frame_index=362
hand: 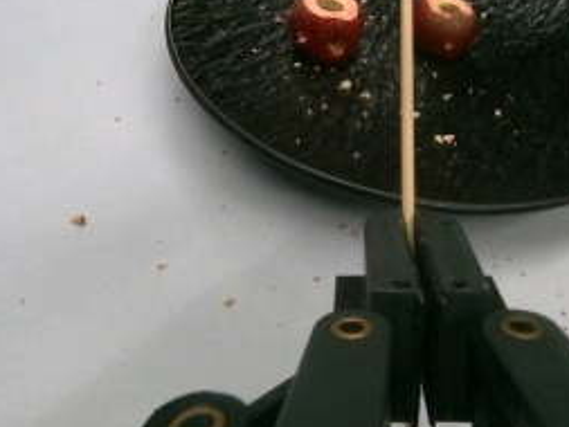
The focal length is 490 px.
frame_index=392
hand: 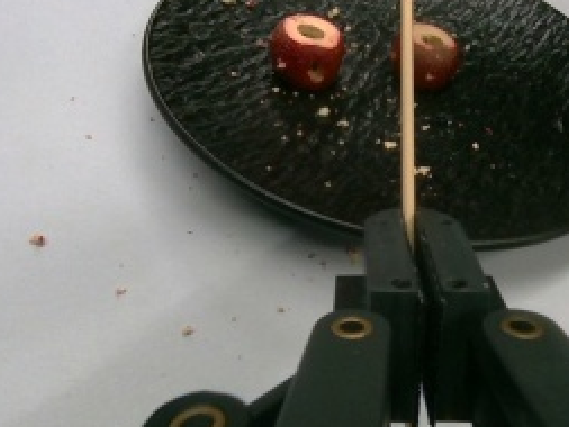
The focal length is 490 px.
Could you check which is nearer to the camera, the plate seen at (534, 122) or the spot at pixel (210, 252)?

spot at pixel (210, 252)

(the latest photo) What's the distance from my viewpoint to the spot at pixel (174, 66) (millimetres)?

188

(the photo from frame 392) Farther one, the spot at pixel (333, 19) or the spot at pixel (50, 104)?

spot at pixel (333, 19)

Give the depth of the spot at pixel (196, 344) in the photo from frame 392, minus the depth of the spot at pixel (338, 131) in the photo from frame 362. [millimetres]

-31

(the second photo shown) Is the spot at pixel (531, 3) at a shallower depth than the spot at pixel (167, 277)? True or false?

False

